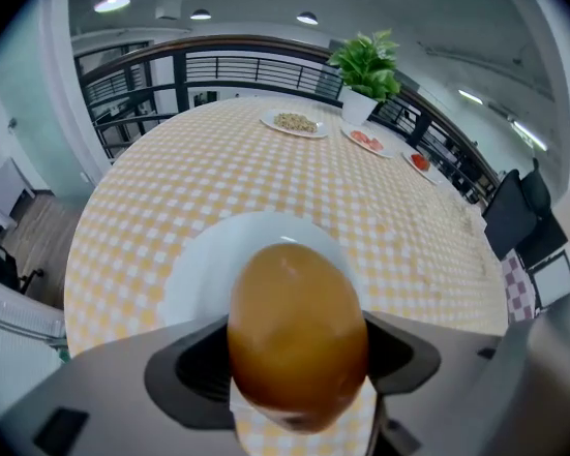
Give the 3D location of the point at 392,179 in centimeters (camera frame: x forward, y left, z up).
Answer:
(27.8, -22.2, 10.5)

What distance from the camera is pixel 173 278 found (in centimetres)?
10.7

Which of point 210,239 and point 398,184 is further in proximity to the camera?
point 398,184

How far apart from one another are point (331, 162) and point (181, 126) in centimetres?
30.3

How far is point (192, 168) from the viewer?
0.189m

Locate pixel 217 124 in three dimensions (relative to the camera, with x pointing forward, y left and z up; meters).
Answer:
(0.277, 0.137, 0.210)

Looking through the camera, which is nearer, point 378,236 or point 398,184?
point 378,236

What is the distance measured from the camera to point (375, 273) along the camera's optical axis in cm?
14.5

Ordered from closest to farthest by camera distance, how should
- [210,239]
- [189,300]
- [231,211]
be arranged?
1. [189,300]
2. [210,239]
3. [231,211]

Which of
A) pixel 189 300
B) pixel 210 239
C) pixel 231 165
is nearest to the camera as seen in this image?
pixel 189 300

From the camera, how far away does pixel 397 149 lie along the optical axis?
0.430m

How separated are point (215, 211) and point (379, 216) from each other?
20.9 cm

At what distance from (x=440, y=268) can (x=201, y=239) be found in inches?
12.20

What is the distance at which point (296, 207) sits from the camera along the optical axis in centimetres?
17.8

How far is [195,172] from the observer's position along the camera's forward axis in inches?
7.28

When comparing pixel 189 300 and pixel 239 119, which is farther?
pixel 239 119

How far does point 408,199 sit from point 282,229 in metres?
0.263

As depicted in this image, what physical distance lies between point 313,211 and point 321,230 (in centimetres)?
3.0

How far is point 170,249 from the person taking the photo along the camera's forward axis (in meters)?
0.122

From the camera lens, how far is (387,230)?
187 millimetres

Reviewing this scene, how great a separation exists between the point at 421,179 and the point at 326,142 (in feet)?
0.953

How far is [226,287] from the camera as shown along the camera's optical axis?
0.112 meters

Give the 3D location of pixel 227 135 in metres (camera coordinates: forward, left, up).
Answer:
(0.251, 0.104, 0.163)
